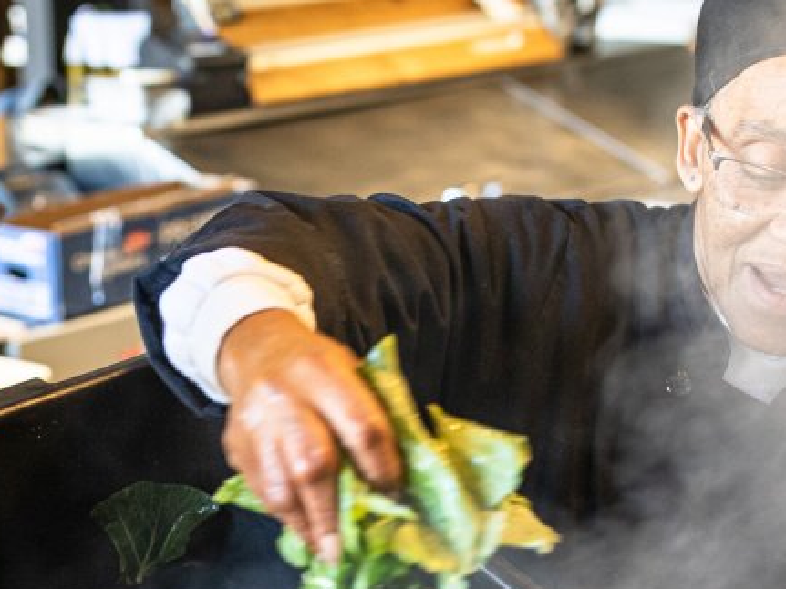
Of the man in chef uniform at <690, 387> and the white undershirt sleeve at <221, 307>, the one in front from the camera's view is the white undershirt sleeve.
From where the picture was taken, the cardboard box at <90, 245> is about 2.38 m away.
